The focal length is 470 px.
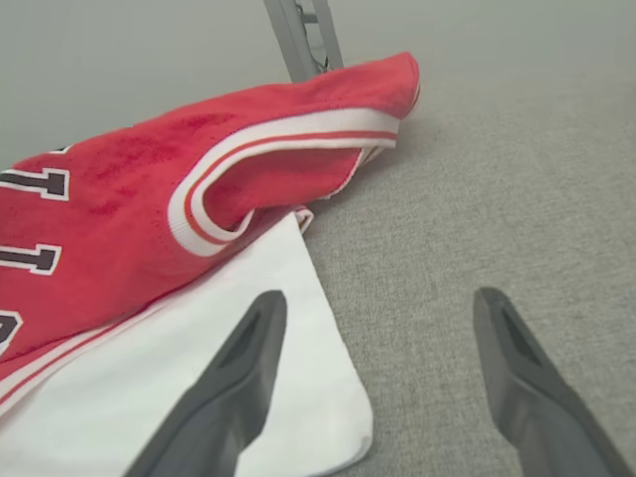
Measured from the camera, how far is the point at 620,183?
0.182 m

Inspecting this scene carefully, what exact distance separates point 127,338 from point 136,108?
1.739 feet

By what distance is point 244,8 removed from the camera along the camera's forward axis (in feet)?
1.849

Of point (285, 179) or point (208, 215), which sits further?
point (285, 179)

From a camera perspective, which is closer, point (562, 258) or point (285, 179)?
point (562, 258)

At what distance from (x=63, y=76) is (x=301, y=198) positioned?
53.6cm

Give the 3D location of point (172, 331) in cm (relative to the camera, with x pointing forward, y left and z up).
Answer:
(16.8, 5.0, -3.2)

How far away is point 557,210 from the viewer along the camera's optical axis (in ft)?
0.587

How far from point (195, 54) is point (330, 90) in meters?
0.436

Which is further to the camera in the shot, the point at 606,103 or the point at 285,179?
the point at 606,103

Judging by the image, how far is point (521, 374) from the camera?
0.252 ft

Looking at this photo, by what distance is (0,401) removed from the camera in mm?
164

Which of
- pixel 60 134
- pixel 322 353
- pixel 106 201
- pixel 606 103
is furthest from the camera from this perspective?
pixel 60 134

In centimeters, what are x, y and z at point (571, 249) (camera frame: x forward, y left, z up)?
(16.1, -9.3, -0.4)

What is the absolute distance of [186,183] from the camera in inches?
6.83

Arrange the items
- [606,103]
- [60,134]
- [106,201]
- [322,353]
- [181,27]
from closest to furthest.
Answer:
[322,353] → [106,201] → [606,103] → [181,27] → [60,134]

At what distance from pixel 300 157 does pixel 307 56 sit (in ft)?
1.476

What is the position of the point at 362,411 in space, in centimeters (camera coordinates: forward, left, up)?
(13.2, -1.3, -5.0)

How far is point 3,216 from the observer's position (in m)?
0.195

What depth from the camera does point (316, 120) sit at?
0.678ft

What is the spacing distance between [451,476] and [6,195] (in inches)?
7.53

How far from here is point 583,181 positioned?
0.621ft

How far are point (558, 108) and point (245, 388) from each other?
0.784 ft
